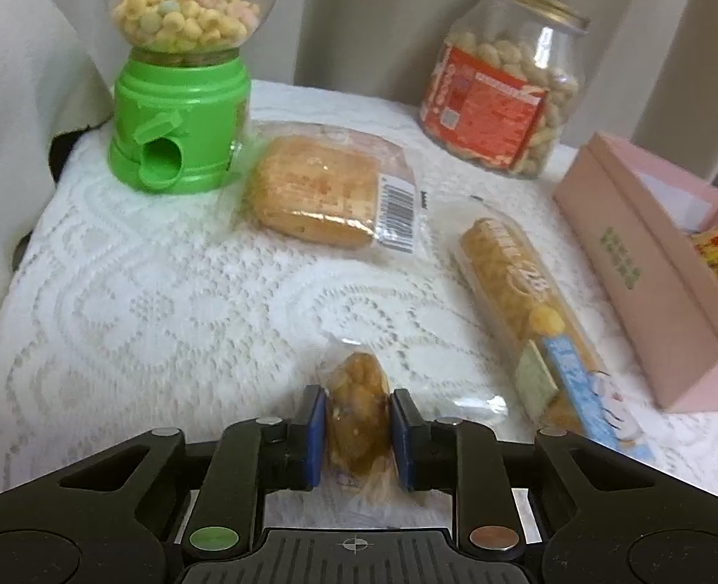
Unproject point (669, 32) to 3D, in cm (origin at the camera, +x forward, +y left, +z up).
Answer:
(37.1, -33.4, 27.4)

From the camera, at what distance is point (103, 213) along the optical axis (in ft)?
0.676

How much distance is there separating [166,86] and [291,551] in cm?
21.0

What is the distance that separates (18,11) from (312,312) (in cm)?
18.9

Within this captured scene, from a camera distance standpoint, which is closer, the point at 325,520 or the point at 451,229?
the point at 325,520

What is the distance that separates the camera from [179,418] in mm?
148

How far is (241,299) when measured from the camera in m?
0.193

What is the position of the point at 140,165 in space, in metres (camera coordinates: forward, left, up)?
(0.219, 0.111, 0.064)

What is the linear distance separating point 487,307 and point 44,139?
0.235 metres

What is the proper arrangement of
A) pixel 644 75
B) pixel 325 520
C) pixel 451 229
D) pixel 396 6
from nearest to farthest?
pixel 325 520 < pixel 451 229 < pixel 396 6 < pixel 644 75

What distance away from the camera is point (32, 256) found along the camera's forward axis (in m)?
0.175

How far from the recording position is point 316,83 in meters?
0.397

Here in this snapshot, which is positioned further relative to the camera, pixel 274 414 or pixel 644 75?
pixel 644 75

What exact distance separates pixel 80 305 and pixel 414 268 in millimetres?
156

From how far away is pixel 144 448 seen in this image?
0.268 feet

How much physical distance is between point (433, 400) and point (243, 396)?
7.3cm

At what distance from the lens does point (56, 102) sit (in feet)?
0.654

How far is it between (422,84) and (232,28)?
0.776 ft

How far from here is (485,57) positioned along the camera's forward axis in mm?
303

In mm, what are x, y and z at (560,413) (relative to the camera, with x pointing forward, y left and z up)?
(167, -77, -47)

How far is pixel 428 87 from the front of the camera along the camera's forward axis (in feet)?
1.172

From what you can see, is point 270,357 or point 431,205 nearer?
point 270,357

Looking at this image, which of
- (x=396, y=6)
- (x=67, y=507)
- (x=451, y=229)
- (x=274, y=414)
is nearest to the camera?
(x=67, y=507)
